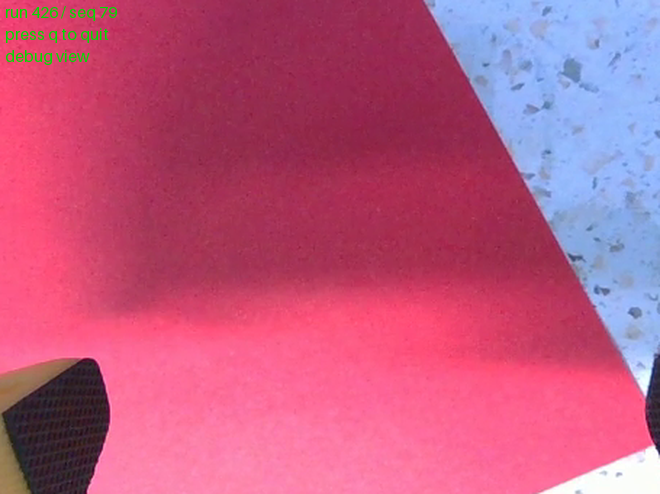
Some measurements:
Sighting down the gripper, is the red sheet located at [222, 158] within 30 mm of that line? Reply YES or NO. NO
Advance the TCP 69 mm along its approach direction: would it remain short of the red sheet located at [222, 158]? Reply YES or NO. NO
